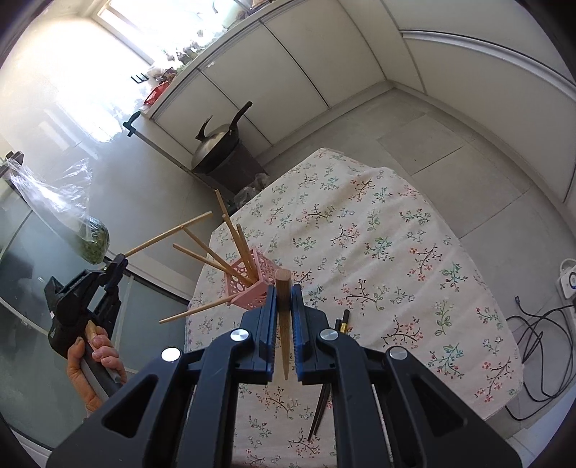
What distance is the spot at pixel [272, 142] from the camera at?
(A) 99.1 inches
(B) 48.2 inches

B

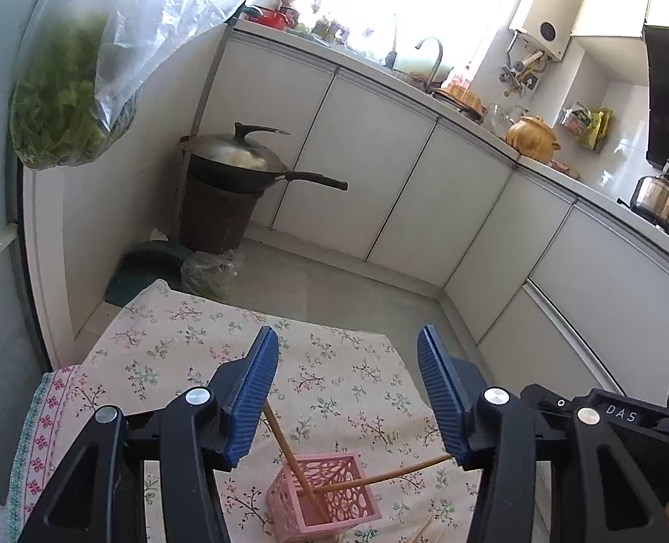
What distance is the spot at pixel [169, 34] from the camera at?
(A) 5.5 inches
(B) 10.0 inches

A

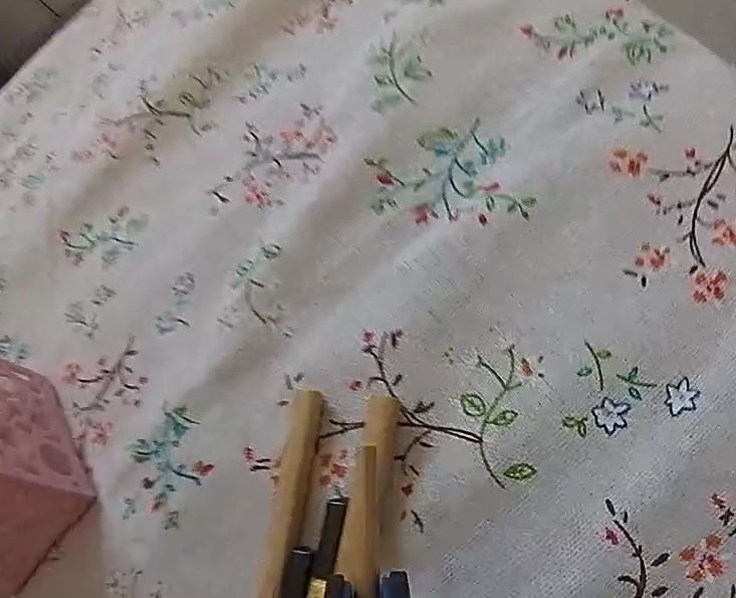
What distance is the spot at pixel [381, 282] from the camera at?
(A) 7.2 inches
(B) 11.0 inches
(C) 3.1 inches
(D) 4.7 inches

A

